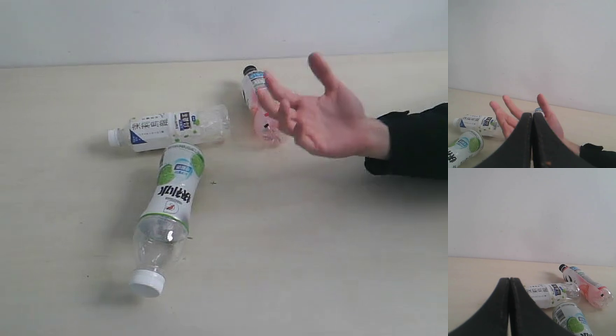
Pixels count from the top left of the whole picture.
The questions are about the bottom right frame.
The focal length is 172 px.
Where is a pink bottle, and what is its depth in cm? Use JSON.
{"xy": [585, 285], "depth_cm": 52.2}
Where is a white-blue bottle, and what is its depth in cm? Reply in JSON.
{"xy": [551, 294], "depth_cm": 45.5}
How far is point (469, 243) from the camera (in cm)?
66.9
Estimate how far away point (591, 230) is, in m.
0.765
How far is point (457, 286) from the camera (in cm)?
50.9
